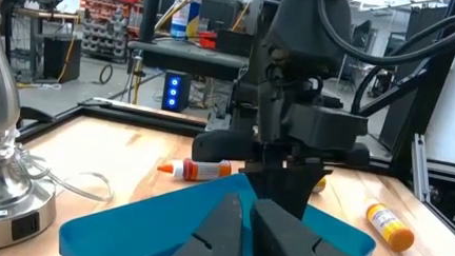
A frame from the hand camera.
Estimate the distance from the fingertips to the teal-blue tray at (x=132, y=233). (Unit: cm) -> 26.0cm
